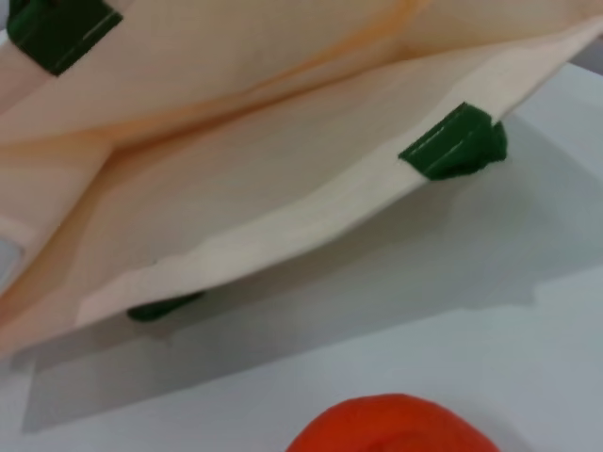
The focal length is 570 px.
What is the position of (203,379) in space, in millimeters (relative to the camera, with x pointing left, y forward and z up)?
(55, 303, -80)

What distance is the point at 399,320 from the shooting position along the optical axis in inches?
11.76

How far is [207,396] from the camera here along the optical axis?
29.4 cm

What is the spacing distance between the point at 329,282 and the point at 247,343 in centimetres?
5.8

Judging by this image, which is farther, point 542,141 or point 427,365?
point 542,141

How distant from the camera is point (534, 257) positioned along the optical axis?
30.6 cm

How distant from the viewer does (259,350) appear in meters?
0.307

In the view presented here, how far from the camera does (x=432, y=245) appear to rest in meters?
0.330

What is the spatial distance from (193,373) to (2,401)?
113 mm

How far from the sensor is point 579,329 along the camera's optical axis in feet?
0.892

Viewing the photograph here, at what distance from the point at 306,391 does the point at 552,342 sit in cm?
11.9

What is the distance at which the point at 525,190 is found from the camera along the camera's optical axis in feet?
1.127

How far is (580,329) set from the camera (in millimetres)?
272

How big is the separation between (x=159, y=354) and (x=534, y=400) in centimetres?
19.6

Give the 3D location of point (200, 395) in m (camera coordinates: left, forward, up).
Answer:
(0.056, 0.296, -0.087)

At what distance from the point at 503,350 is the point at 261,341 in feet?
0.408

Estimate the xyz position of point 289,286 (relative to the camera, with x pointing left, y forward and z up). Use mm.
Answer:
(11, 335, -35)

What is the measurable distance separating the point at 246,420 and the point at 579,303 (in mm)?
172

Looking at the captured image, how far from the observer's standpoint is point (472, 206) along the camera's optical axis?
0.344 meters
